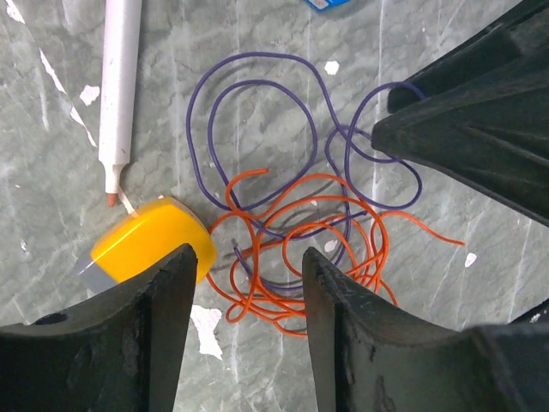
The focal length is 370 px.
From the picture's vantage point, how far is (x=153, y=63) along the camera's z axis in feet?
0.518

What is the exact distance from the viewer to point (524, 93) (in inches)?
4.39

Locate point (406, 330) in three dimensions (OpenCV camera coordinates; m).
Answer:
(0.024, 0.023, 0.068)

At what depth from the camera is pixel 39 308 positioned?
169 mm

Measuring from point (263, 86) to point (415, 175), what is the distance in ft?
0.341

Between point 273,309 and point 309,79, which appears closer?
point 309,79

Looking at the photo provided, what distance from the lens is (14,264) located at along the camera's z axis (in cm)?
16.1

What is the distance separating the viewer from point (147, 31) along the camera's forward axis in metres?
0.154

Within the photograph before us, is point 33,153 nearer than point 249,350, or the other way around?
point 33,153

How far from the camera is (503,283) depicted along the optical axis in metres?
0.267

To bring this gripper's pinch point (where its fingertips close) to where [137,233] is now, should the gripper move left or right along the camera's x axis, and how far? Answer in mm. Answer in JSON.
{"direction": "left", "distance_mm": 47}

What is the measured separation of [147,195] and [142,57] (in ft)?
0.199

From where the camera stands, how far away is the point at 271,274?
0.204 m

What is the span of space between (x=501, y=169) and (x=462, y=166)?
1.3 cm

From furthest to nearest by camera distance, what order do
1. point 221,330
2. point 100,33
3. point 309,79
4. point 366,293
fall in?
1. point 221,330
2. point 309,79
3. point 100,33
4. point 366,293

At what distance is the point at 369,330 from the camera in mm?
68

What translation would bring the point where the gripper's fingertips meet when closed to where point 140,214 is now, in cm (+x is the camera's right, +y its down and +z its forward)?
(-4.8, -1.5, 1.0)

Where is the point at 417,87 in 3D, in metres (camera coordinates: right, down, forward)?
(0.060, -0.050, 0.158)

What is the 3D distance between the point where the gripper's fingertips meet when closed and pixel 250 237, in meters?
0.046

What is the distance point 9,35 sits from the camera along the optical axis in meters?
0.139

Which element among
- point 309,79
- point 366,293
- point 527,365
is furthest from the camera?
point 309,79

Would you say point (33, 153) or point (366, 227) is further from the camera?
point (366, 227)

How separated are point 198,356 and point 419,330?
16.4 centimetres

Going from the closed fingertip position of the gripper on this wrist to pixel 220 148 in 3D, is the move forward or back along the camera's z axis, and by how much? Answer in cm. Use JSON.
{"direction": "forward", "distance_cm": 2.8}

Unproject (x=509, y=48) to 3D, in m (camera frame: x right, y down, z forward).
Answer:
(0.083, -0.055, 0.132)

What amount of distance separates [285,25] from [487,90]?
0.096 metres

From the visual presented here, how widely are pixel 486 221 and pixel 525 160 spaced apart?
132 millimetres
